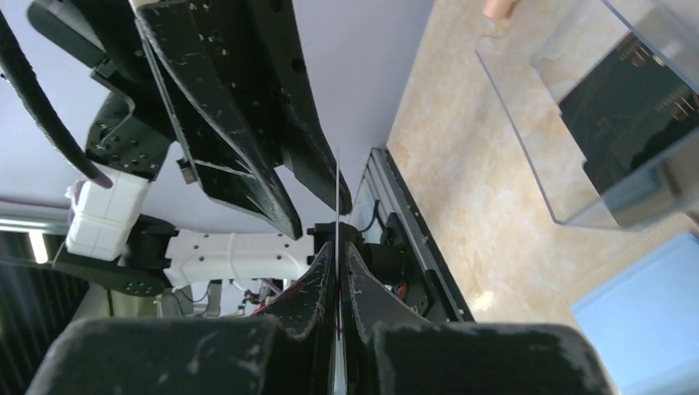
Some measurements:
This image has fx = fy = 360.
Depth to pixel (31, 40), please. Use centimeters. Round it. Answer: 53
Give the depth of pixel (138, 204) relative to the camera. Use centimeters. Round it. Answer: 36
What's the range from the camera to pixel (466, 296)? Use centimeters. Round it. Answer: 40
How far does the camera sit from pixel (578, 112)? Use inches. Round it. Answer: 11
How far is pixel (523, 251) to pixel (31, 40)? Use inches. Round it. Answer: 29
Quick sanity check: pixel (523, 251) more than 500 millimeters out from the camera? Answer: no
